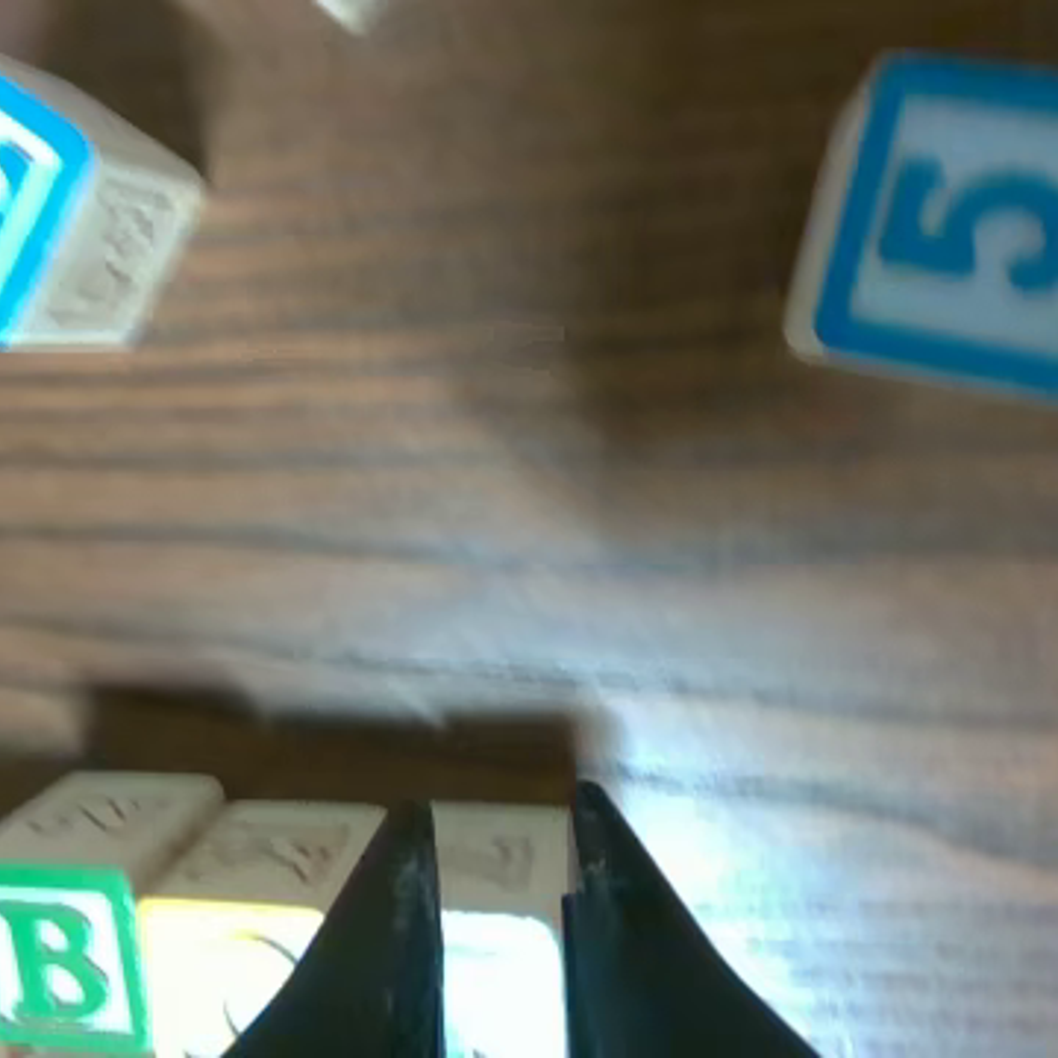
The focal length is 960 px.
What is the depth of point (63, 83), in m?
0.137
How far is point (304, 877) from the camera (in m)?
0.137
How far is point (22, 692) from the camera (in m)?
0.169
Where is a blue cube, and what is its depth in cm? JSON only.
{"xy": [1000, 174], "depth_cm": 9.5}
